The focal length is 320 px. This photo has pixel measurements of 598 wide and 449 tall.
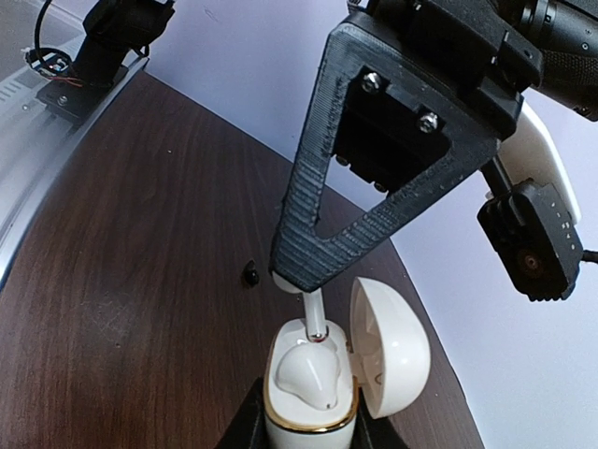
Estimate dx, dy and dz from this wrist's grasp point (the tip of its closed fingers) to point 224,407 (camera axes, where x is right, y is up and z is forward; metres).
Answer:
(-0.061, -0.085, 0.115)

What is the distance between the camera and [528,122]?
0.333 feet

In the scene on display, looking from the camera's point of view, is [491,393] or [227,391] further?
[491,393]

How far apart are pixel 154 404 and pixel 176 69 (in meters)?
0.56

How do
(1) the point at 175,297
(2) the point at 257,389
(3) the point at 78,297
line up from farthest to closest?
(1) the point at 175,297
(3) the point at 78,297
(2) the point at 257,389

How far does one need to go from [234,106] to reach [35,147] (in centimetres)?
44.0

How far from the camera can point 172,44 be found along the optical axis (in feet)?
1.61

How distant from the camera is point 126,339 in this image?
18.9cm

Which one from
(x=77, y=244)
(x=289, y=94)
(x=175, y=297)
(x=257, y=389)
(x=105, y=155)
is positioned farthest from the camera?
(x=289, y=94)

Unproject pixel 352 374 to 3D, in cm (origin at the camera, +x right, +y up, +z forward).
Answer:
(1.3, -4.1, 7.8)

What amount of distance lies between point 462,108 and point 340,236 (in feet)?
0.18

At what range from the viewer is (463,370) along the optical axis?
1.811ft

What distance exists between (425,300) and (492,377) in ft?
0.81

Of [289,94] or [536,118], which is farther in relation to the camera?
[289,94]

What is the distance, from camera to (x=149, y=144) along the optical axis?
352 mm

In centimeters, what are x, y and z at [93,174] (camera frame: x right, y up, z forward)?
(-20.2, 4.6, 25.8)

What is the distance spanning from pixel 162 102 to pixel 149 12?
0.19 meters

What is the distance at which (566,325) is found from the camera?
44.0 centimetres

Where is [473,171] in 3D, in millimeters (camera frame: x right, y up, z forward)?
(51, 15, 86)

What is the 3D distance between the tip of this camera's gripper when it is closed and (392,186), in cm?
8.3

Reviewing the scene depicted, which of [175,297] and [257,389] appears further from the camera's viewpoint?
[175,297]

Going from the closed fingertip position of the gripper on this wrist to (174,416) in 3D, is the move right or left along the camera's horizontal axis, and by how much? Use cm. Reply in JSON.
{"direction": "left", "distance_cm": 8.9}

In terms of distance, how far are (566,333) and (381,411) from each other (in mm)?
629

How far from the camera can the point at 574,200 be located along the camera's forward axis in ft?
0.33

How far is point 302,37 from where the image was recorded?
54.0 cm

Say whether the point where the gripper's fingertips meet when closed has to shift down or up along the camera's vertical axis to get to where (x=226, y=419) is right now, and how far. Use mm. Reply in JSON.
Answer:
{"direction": "down", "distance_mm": 92}

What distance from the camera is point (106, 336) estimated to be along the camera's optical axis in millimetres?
178
